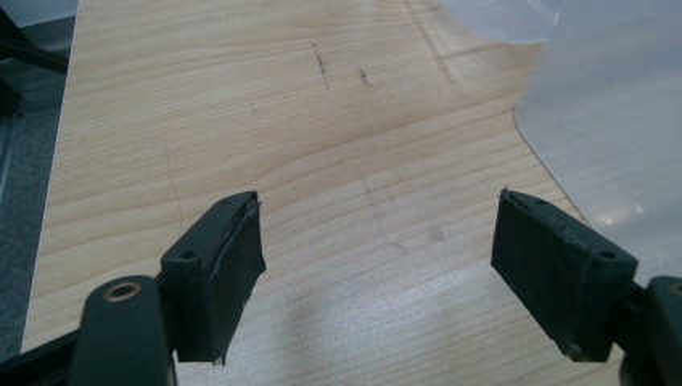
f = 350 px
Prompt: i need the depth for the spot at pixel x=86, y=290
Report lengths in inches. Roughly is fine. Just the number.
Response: 6

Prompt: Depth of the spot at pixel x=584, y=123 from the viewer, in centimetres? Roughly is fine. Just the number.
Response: 18

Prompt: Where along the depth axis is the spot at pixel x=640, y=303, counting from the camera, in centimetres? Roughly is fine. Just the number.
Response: 7

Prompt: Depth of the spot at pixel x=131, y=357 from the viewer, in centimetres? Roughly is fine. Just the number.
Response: 5

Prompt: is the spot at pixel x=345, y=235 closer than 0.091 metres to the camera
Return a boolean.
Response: false

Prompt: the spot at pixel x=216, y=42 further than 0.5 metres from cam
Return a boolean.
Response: false

